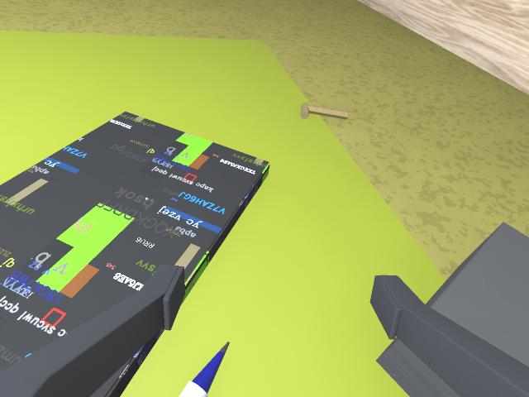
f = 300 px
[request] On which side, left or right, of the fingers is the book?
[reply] The book? left.
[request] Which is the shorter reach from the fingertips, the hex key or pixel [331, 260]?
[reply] Closest is pixel [331, 260].
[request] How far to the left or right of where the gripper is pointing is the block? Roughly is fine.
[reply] Roughly 8 cm to the right for the block.
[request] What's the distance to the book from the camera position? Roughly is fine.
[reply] About 16 cm from the camera.
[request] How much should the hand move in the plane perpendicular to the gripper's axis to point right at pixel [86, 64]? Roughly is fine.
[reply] Needs 19 cm to the left and 10 cm up to point at pixel [86, 64].
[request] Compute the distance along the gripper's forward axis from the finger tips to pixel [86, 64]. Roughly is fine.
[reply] It's 24 cm.
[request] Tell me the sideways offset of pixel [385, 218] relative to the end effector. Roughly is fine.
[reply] I'd say 8 cm to the right.
